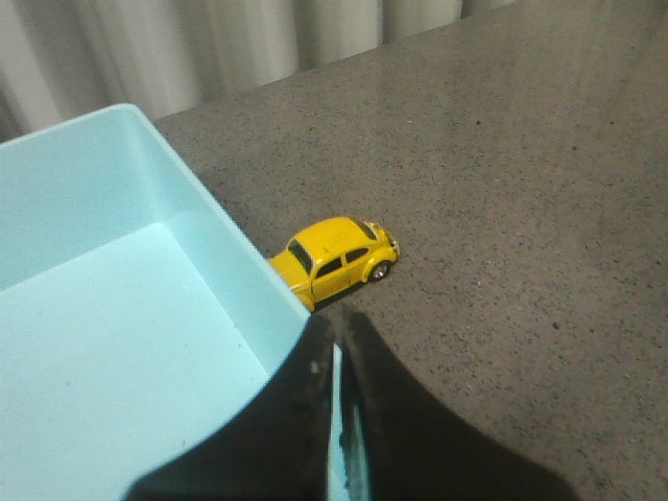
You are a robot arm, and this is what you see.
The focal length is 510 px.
Sideways distance, fingertips to the blue box near (147, 318)?
=> Left: 117 millimetres.
Sideways distance, fingertips to the car near (339, 253)?
=> Right: 6 millimetres.
Measured only along the gripper's pointing direction, how far away from the fingertips is the car near (339, 253)?
=> 207 millimetres.
Suppose you drive the end effector forward by 83 millimetres. Would you still come up short of the blue box near (147, 318)? Return a boolean.
=> True
